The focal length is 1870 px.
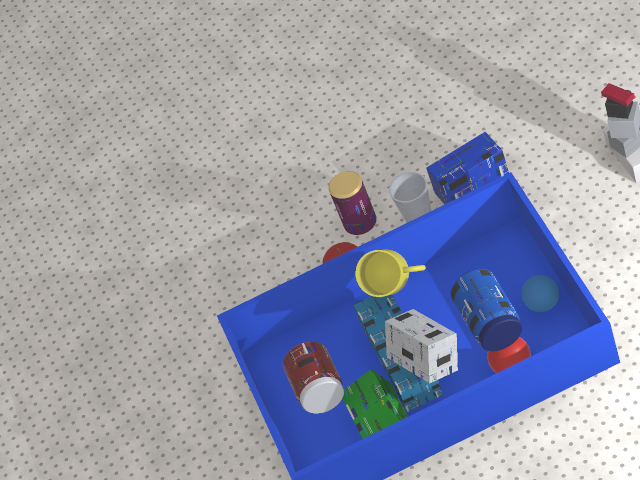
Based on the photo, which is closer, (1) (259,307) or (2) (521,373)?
(2) (521,373)

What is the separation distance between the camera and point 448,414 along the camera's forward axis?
3.18 meters

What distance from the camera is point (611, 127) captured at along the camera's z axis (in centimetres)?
343.6

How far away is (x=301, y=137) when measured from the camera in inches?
149.38

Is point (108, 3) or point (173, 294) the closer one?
point (173, 294)

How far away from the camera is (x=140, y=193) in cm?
381.8

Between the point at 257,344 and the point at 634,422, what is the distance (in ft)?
2.39

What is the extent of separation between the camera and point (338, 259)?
3.41m

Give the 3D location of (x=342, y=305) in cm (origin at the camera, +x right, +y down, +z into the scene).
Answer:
(4.2, 12.2, 349.6)

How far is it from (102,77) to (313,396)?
112.6 cm

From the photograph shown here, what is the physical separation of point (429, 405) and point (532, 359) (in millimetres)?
236

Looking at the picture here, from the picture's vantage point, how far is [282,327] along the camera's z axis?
3480mm

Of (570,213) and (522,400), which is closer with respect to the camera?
(522,400)

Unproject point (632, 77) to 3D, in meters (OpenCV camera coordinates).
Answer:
(0.611, -0.318, 3.657)

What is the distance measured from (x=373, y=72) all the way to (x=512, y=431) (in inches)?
37.23

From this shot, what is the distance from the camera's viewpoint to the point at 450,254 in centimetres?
350.2

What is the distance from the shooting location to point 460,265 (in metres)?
3.48
